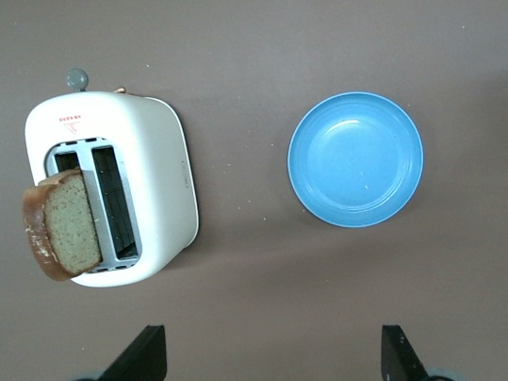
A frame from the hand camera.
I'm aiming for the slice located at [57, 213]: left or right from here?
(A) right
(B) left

(B)

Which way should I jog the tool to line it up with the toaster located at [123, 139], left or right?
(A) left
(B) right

(A)

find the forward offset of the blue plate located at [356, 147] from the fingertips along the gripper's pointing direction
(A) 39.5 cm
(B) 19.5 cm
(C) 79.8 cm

(A)

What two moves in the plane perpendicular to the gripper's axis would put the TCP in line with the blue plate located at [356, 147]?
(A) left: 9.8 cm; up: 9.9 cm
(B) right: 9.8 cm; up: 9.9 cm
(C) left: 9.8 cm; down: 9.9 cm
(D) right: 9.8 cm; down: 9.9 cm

(B)

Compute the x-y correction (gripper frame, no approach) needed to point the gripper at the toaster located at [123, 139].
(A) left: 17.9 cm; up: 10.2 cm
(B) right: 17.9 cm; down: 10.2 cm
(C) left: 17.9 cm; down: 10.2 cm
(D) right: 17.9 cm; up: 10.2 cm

(A)

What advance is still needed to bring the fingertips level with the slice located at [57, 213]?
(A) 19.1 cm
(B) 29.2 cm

(A)

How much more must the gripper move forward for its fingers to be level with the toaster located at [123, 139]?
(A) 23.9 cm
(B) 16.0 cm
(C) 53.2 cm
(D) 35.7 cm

(A)

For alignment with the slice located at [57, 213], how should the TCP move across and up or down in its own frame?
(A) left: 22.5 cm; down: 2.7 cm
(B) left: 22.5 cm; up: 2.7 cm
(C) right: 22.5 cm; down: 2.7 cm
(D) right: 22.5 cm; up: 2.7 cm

(B)

